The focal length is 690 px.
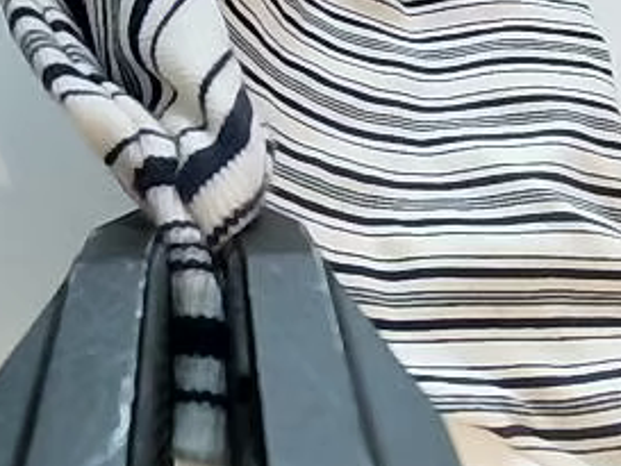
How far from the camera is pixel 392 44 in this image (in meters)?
0.265

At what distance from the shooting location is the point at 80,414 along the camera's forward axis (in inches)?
2.37

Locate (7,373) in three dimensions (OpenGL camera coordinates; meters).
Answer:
(-0.029, -0.014, -0.064)

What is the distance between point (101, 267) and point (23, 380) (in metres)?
0.015

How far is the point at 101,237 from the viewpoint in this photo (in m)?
0.080

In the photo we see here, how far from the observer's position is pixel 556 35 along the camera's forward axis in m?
0.306

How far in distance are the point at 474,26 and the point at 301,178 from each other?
0.111 meters

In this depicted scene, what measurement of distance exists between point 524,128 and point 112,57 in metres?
0.206

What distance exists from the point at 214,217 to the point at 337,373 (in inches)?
0.94

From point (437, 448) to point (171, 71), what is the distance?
5.5cm

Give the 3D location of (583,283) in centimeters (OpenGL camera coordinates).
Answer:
(9.1, -1.6, -25.3)

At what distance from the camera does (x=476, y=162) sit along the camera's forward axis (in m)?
0.256

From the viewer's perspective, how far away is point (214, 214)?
79mm

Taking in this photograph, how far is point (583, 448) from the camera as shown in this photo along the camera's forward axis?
227 mm

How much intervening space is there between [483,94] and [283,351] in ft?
0.734

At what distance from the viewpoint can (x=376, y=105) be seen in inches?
9.90

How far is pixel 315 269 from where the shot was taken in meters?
0.074

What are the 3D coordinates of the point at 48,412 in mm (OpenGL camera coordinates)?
(-23, -16, -60)

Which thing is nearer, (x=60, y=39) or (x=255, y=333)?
(x=255, y=333)
